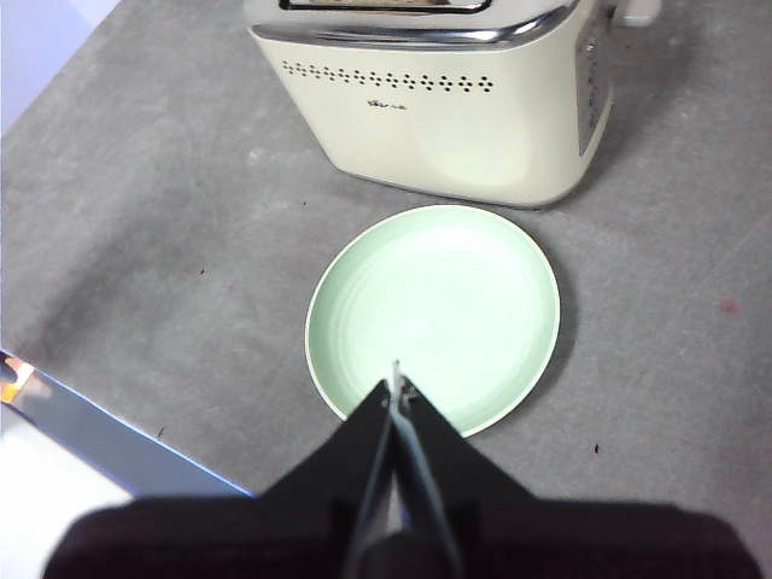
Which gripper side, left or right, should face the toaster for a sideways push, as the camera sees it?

Right.

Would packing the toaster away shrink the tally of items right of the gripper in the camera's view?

Yes.

